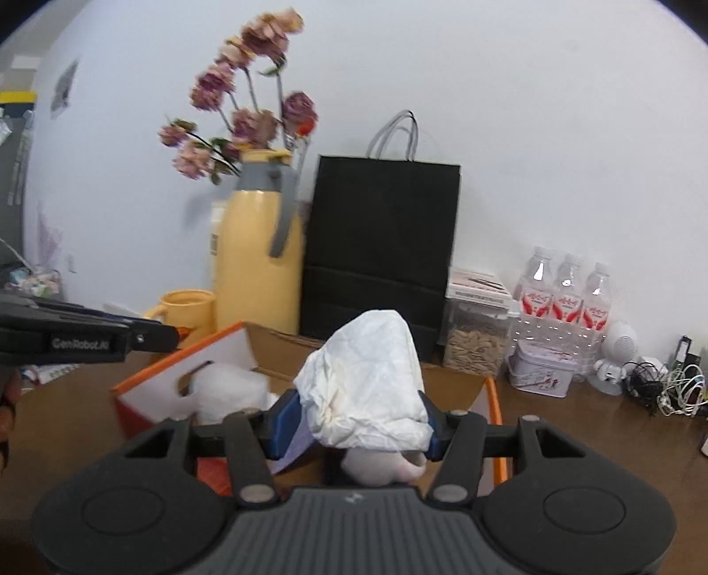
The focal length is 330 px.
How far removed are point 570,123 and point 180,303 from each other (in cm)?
80.2

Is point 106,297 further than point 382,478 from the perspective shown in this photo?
Yes

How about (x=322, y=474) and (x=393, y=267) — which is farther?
(x=393, y=267)

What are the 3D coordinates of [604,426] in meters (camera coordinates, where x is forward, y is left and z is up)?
(0.379, -0.382, -0.164)

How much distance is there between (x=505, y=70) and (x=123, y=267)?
4.133ft

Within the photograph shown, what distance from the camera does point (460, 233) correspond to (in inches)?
22.94

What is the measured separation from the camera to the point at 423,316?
0.53m

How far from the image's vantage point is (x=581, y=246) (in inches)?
19.79

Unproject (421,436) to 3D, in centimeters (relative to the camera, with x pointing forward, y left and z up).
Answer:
(10.5, -2.2, -3.9)

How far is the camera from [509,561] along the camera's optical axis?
3.7 cm

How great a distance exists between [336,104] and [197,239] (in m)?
0.50

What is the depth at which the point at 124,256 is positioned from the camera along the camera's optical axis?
93.9cm

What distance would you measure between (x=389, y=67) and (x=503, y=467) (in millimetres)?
700

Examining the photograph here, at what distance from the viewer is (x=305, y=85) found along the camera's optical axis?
590 mm

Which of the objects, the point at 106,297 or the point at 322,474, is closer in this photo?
the point at 322,474

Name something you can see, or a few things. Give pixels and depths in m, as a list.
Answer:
- tin (542, 369): 0.458 m
- white plush toy (226, 392): 0.261 m
- seed jar (476, 336): 0.491 m
- crumpled white tissue wad (367, 385): 0.124 m

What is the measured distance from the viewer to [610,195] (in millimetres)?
452

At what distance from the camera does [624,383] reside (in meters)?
0.49
